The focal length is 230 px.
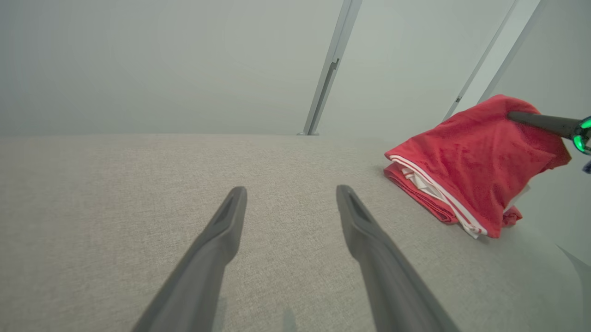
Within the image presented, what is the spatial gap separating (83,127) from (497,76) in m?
1.569

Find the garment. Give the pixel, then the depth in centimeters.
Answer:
(470, 152), 32.4 centimeters

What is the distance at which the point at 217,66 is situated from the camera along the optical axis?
1.846 feet

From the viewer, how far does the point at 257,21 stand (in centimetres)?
55.3

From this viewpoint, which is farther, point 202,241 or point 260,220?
point 260,220

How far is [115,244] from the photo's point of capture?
0.520 feet

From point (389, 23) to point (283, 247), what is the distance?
2.730 ft

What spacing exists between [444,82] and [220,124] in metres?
1.020

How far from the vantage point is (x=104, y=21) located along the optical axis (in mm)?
413

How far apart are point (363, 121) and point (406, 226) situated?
0.740 meters

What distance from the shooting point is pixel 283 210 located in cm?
23.2

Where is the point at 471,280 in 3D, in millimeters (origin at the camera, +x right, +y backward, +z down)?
(188, -234, 127)

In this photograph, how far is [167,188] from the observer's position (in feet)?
0.721

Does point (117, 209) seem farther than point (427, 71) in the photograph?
No

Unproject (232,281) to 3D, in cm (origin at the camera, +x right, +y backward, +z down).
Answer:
(-4.3, -15.8, 8.4)

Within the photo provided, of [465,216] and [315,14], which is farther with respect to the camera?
[315,14]

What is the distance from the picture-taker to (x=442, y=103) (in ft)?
3.695

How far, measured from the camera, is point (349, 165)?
14.72 inches
